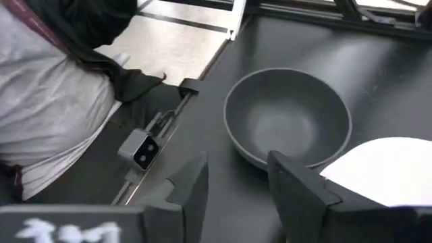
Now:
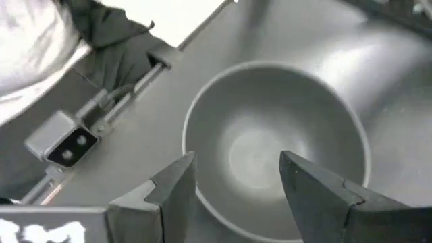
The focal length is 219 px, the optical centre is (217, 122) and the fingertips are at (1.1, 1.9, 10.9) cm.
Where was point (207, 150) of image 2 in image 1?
[240, 132]
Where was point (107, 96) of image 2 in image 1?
[161, 117]
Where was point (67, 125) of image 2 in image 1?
[143, 135]
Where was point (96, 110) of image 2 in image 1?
[155, 126]
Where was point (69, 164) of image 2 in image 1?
[144, 167]
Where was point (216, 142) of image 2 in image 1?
[245, 127]
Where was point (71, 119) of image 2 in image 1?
[144, 132]
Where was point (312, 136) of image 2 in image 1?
[312, 112]
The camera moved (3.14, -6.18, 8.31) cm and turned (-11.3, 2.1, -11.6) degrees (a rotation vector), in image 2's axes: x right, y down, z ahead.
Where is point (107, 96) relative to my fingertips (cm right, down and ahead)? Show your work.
Match in image 1: (161, 117)
Lens distortion: small
Corrected for the turn = (161, 117) rotated by (11.3, -2.1, 11.6) degrees = (157, 60)
Parallax in x = 157 - 107 = 50 px
Pixels from centre = 157 - 217 = -60 px
Depth = (focal length * move right - pixels from centre * move ahead) / parallax = (219 * 3.14 - (-60) * 8.31) / 50 = (687.66 - (-498.6)) / 50 = 1186.26 / 50 = 23.7 cm
Right of the camera = (x - centre x) * depth / focal length = (107 - 217) * 23.7 / 219 = -11.9 cm
Down from the camera = (y - centre y) * depth / focal length = (96 - 122) * 23.7 / 219 = -2.8 cm
From the fingertips = (right, down, depth) - fingertips = (-11.9, -2.8, 23.7) - (1.1, 1.9, 10.9) = (-13.0, -4.7, 12.8) cm
Would closing now pinch that exact spot? no
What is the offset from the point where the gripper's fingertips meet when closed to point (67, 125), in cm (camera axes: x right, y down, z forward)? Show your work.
Match in image 1: (143, 135)
Lens distortion: small
Corrected for the turn = (143, 135) rotated by (11.3, -2.1, 11.6) degrees = (136, 75)
Parallax in x = 136 - 67 = 69 px
Pixels from centre = 136 - 217 = -81 px
Depth = (focal length * move right - pixels from centre * move ahead) / parallax = (219 * 3.14 - (-81) * 8.31) / 69 = (687.66 - (-673.11)) / 69 = 1360.77 / 69 = 19.7 cm
Right of the camera: about -13.7 cm
Down from the camera: about 0.3 cm
From the fingertips = (right, down, depth) - fingertips = (-13.7, 0.3, 19.7) - (1.1, 1.9, 10.9) = (-14.8, -1.6, 8.8) cm
Would closing now pinch that exact spot? no
